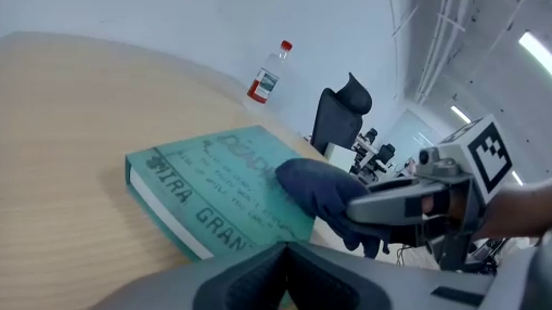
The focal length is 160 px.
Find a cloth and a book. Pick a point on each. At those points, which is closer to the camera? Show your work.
Cloth: pixel (323, 190), depth ~ 16.5 cm
Book: pixel (213, 194), depth ~ 13.3 cm
Depths: 13.3 < 16.5
Closer: book
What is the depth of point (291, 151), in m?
0.31
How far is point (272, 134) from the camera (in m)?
0.32
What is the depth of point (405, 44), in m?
1.63
